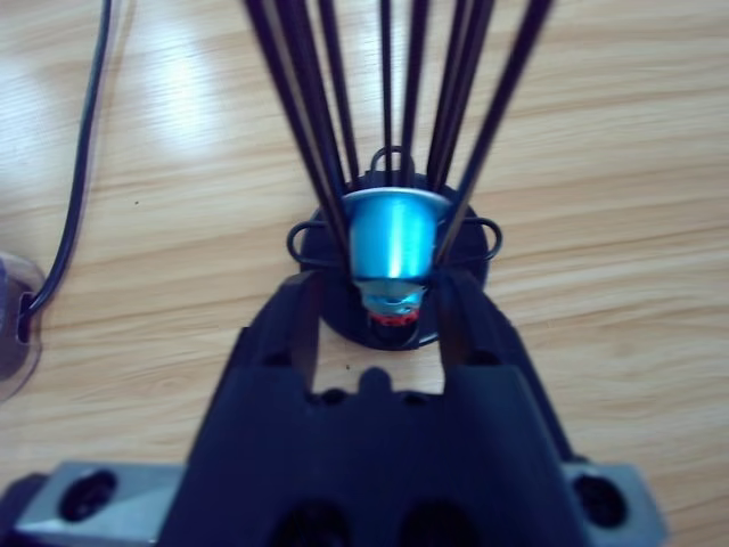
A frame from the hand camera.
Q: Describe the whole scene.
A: A dark gripper reaches over a light wooden table toward a shiny blue capsule. The capsule sits in a black holder with wire loops and thin rods rising around it. A dark cable and part of a rounded object are visible on the left.
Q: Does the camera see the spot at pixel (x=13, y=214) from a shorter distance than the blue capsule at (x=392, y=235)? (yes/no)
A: No.
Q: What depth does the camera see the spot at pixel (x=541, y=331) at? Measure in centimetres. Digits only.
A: 19.1
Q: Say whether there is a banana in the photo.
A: No
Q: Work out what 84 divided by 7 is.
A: 84 divided by 7 is 12.
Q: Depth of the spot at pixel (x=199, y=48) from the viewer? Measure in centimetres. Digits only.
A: 25.4
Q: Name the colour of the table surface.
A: Light wood brown
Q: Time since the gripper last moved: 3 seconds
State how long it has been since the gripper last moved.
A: 3 seconds
